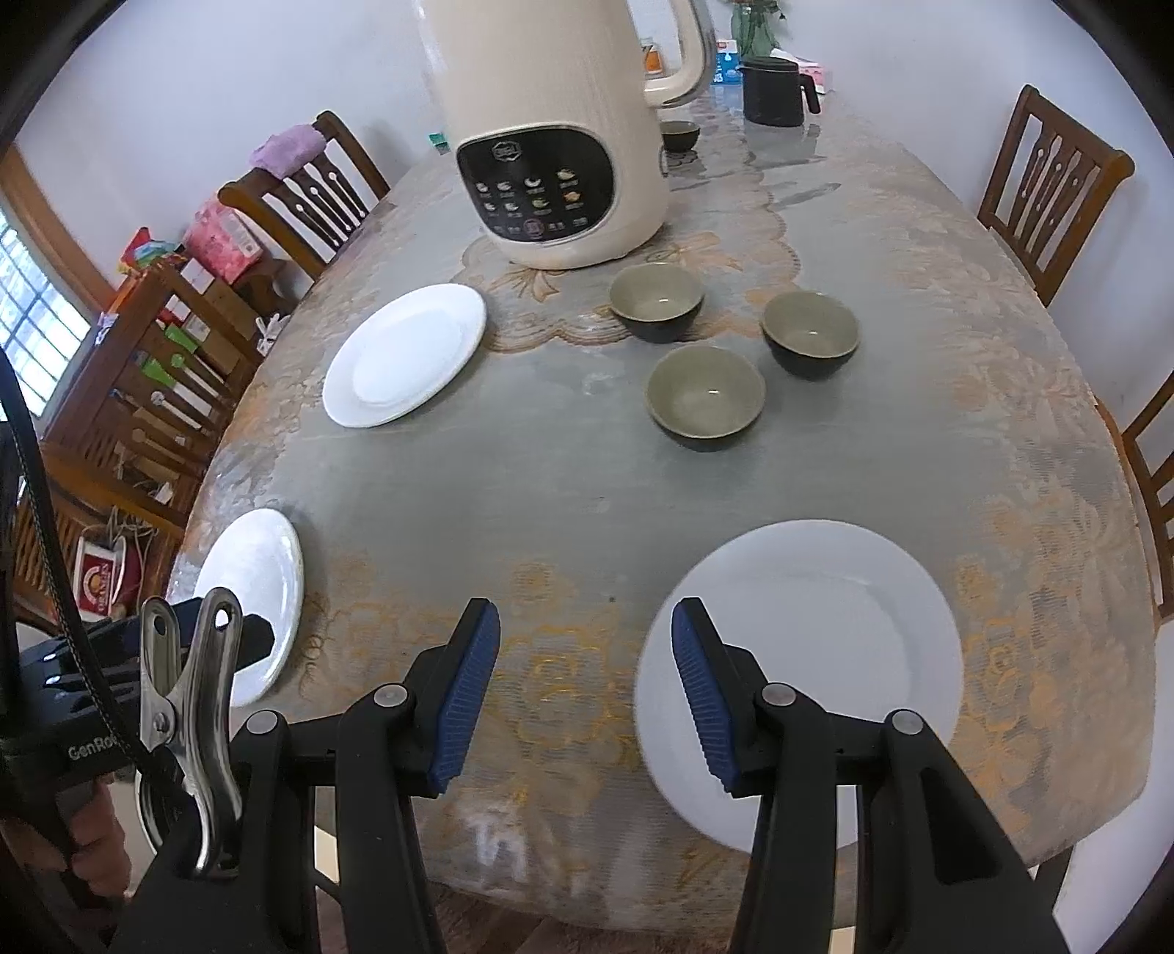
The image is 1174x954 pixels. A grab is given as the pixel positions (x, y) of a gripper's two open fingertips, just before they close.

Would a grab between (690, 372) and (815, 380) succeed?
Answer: No

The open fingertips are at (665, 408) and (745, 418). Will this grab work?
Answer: No

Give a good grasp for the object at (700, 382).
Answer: [[630, 419], [779, 420]]

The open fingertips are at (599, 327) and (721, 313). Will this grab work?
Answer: Yes

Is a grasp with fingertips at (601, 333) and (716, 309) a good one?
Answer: Yes

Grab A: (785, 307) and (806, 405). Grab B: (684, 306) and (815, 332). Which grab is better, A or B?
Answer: A

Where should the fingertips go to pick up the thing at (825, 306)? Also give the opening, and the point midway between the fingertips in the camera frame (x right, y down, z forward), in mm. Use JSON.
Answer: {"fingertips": [[743, 335], [867, 371]], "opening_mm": 80, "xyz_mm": [129, -84, 238]}

